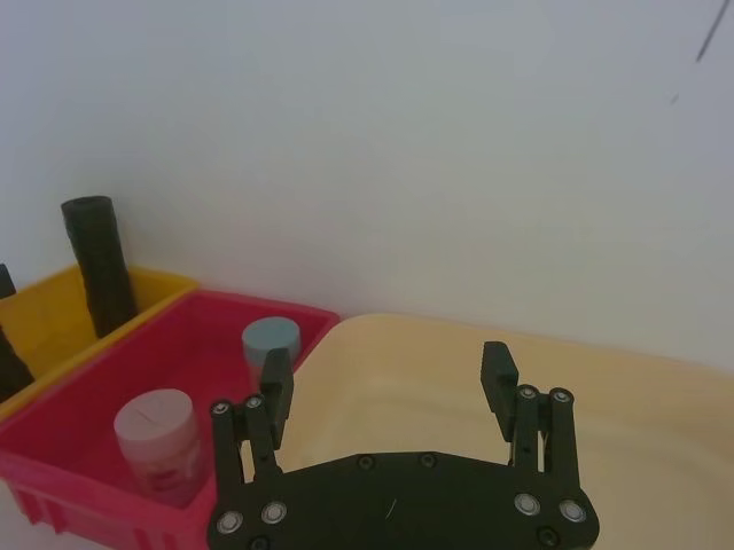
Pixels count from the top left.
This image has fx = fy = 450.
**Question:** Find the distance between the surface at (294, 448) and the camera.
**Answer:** 354 mm

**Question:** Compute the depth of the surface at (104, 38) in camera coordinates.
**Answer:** 435 mm

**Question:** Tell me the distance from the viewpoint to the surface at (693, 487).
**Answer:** 325 mm

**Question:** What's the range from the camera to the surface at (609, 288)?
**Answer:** 353 mm

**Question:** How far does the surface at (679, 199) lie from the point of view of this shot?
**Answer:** 310 mm

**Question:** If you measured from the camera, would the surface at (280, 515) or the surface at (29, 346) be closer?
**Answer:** The surface at (280, 515)

